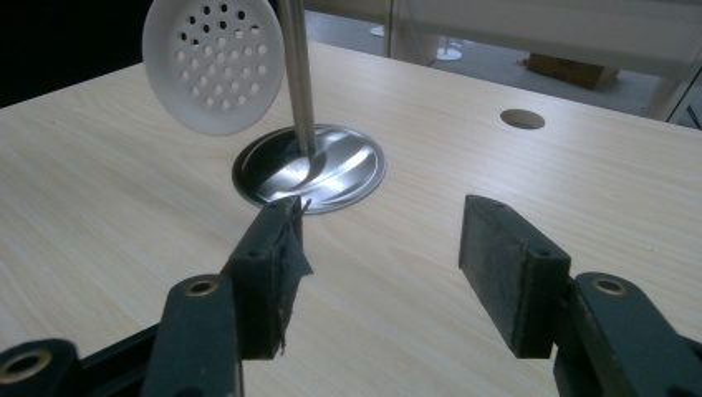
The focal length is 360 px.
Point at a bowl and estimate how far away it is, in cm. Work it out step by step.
Position in the image: (212, 63)
Edge pixels: (146, 67), (283, 67)
Size in the image = 283 − 146 = 137 px
Real size ≈ 9.5 cm
Depth = focal length × real size / size in the image = 360 × 9.5 / 137 = 25.0 cm
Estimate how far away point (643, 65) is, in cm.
125.8
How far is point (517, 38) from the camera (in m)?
1.41
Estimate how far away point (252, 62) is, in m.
0.25
